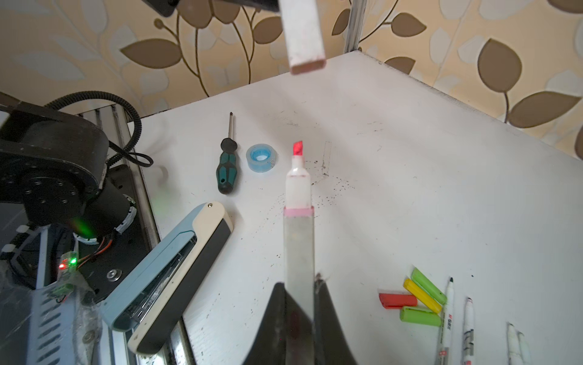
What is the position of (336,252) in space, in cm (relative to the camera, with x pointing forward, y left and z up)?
(27.9, -5.2, -9.6)

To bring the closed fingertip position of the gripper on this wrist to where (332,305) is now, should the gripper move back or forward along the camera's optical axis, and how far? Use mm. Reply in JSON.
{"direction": "back", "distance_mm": 17}

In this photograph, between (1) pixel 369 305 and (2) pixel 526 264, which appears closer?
(1) pixel 369 305

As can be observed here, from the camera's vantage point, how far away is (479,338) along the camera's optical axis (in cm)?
22.5

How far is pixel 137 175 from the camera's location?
345mm

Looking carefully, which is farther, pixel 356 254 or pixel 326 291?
pixel 356 254

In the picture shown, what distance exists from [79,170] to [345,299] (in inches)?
11.81

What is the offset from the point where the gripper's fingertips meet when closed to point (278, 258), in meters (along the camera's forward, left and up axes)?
(0.178, 0.025, -0.051)

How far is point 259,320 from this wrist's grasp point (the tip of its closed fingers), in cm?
17.4

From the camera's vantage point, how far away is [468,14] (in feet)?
1.555

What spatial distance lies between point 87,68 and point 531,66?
2.985ft

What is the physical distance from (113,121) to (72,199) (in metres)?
0.318

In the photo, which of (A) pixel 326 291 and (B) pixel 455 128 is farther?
(B) pixel 455 128

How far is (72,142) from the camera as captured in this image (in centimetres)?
19.2

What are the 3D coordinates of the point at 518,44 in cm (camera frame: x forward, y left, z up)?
(43.1, -46.4, 26.2)

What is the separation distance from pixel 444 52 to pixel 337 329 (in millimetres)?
701

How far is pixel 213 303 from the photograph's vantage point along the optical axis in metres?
0.238

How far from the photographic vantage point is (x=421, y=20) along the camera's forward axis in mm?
556

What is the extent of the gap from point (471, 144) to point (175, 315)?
1.864ft

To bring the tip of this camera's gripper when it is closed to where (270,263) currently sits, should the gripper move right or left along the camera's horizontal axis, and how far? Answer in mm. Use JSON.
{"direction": "left", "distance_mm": 36}

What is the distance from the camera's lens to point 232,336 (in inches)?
8.67

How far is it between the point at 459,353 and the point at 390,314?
2.82 inches

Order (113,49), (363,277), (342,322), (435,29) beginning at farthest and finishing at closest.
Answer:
1. (435,29)
2. (113,49)
3. (363,277)
4. (342,322)

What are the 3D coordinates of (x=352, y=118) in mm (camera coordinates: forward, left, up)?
(468, -123, 126)

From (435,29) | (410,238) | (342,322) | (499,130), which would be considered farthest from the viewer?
(435,29)

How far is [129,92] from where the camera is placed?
1.529 ft

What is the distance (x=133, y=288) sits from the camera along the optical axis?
0.693ft
